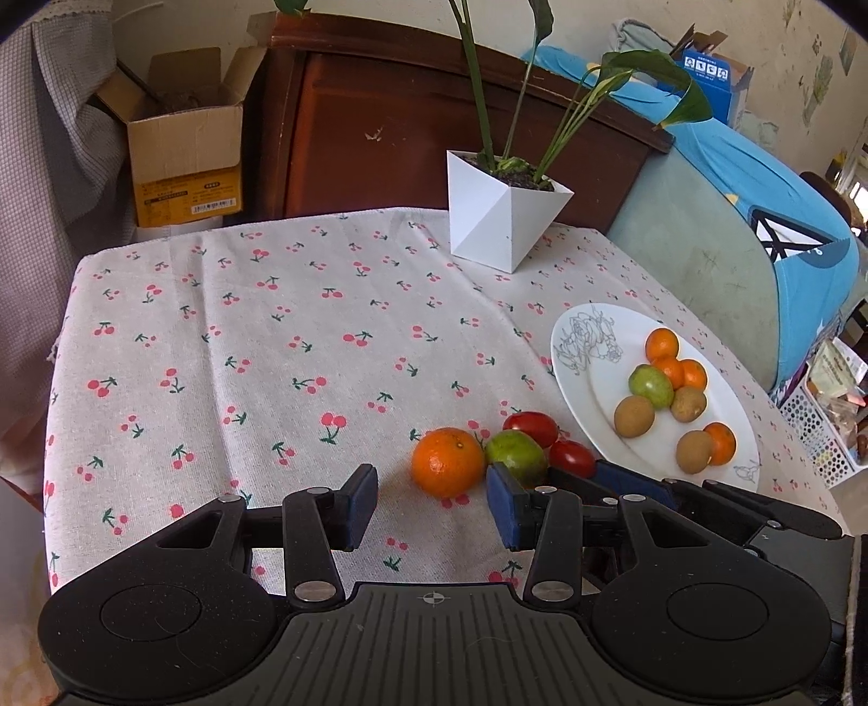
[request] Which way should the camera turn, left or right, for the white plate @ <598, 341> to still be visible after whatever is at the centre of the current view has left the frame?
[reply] right
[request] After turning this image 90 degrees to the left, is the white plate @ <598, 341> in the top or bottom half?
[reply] top
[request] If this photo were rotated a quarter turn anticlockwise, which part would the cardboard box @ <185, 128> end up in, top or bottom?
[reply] bottom
